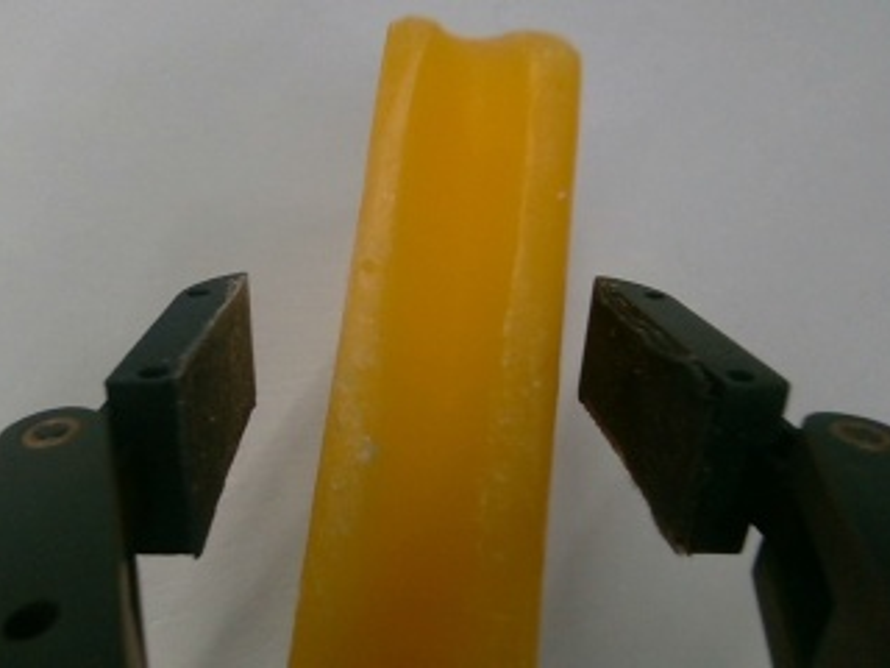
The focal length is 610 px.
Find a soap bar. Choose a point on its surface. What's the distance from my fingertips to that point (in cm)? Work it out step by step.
Where the fingertips would meet: pixel (407, 308), depth ≈ 10.8 cm
Soap bar: pixel (424, 563), depth ≈ 7.6 cm
Forward = object depth - fingertip depth = 7.6 - 10.8 = -3.2 cm
Right of the fingertips ≈ 0.1 cm
Down from the fingertips ≈ 3.3 cm
Distance = √(forward² + right² + down²) = √((-3.2)² + 0.1² + 3.3²) = 4.6 cm
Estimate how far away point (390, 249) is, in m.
0.084
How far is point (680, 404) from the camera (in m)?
0.079
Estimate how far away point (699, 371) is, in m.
0.076
